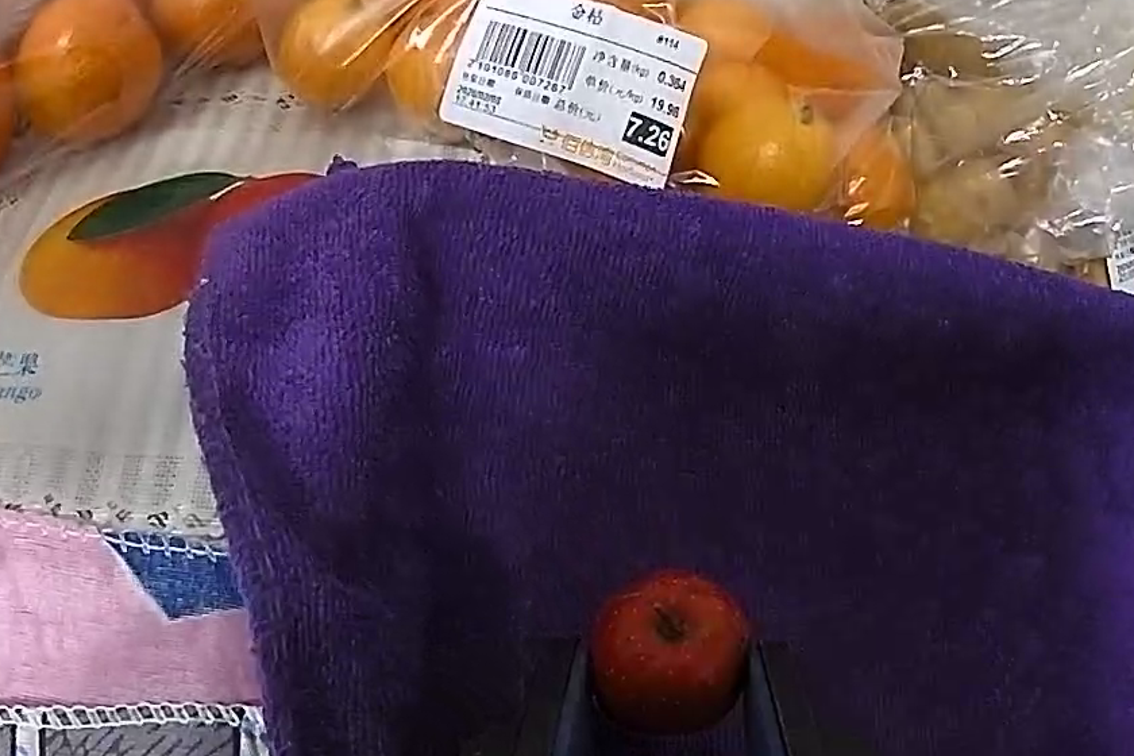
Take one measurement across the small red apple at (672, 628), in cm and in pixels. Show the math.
True span: about 2.3 cm
Opposite edges: (644, 726), (689, 572)
Span in the image = sqrt((689 - 644)^2 + (726 - 572)^2) = 160 px
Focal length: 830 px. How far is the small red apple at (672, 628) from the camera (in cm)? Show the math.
Distance from the camera = focal length * true span / span in the image = 830 * 2.3 / 160 = 11.9 cm
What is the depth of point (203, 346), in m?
0.107
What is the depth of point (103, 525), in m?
0.123
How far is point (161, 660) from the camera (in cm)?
11.5
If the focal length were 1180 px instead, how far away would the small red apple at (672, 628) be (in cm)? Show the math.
Distance from the camera = focal length * true span / span in the image = 1180 * 2.3 / 160 = 17.0 cm
